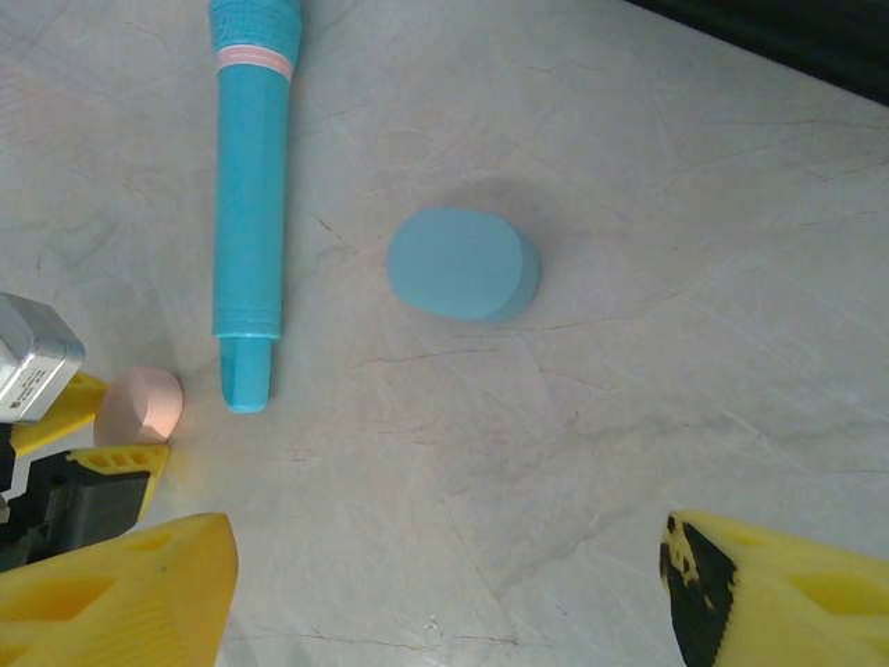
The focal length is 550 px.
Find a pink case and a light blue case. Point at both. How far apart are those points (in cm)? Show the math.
Pink case: pixel (146, 403), depth ≈ 29.8 cm
Light blue case: pixel (463, 264), depth ≈ 20.3 cm
Offset across the image ≈ 18.1 cm
Depth offset = 29.8 − 20.3 = 9.5 cm
Distance = √(offset across the image² + depth offset²) = √(18.1² + 9.5²) = 20.4 cm
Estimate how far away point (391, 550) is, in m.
0.23
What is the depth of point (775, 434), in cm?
16.9
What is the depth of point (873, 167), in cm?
16.3
